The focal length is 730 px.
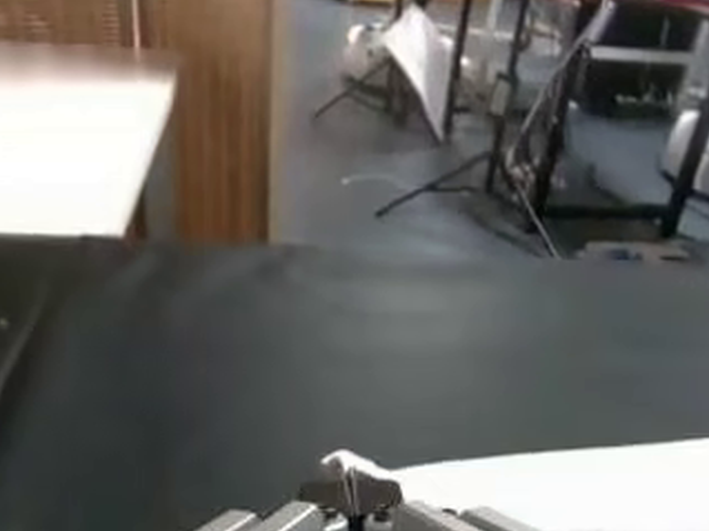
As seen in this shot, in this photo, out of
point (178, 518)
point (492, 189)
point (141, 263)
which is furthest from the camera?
point (492, 189)

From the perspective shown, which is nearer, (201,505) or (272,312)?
(201,505)

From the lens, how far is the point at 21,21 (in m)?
1.126

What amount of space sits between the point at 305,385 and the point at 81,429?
121mm

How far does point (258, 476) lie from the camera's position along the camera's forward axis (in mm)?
341

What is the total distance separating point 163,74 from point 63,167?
13.03 inches

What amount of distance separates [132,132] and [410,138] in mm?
2537

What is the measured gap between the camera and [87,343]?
417 mm

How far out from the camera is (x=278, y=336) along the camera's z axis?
1.441 ft

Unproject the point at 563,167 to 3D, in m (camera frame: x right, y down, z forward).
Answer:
(0.846, -0.392, 3.049)

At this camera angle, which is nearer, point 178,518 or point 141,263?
point 178,518

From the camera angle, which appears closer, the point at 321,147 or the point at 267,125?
the point at 267,125

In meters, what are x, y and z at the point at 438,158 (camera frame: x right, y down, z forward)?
(0.340, -0.430, 3.045)

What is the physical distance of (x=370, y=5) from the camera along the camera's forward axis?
5.773 metres

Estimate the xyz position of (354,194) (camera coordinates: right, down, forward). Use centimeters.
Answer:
(-0.4, -25.1, 266.0)

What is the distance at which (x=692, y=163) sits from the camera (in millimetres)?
2398

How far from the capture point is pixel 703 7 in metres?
1.798

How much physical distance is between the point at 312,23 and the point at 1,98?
4.585 metres

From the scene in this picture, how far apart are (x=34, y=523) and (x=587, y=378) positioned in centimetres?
30.9

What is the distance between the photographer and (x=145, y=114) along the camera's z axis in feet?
2.639

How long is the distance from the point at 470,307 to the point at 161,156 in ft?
2.288

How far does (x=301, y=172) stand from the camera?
2792 mm

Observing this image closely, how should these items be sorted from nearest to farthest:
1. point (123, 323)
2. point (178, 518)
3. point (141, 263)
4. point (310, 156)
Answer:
point (178, 518) → point (123, 323) → point (141, 263) → point (310, 156)
